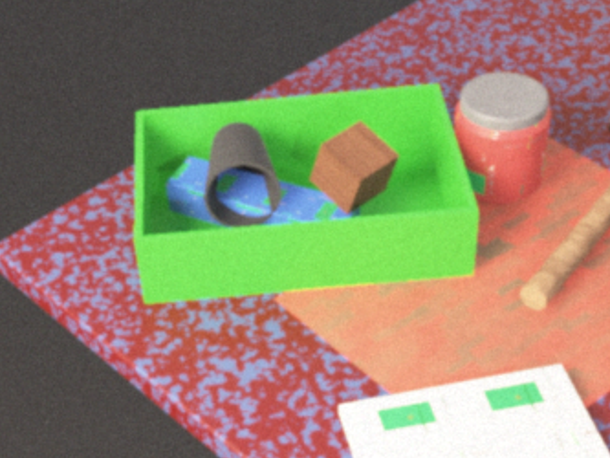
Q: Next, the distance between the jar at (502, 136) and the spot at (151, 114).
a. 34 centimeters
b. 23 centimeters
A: a
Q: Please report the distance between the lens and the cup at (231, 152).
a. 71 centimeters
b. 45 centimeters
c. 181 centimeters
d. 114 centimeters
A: d
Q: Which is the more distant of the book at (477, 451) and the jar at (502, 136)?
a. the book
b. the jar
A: b
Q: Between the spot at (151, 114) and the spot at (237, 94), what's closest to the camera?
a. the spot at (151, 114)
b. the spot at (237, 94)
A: a
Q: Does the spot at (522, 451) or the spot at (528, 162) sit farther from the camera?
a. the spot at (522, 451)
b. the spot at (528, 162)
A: b
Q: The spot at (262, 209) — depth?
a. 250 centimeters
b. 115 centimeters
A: b
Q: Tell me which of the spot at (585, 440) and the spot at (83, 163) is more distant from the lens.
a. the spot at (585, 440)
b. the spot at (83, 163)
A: b
